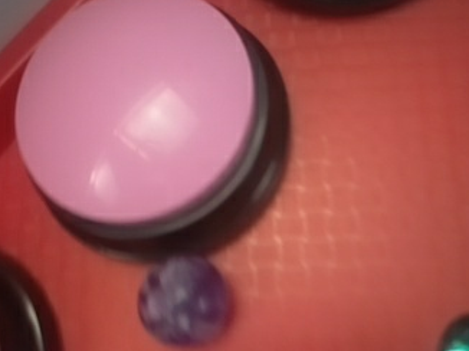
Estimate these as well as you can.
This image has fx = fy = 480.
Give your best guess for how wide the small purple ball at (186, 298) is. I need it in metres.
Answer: I'd estimate 0.03 metres.
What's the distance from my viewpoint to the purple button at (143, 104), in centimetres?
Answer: It's roughly 13 centimetres from the lens.
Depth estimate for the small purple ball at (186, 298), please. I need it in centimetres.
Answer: Estimated at 13 centimetres.
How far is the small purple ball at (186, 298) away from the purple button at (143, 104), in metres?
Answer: Looks like 0.05 metres.
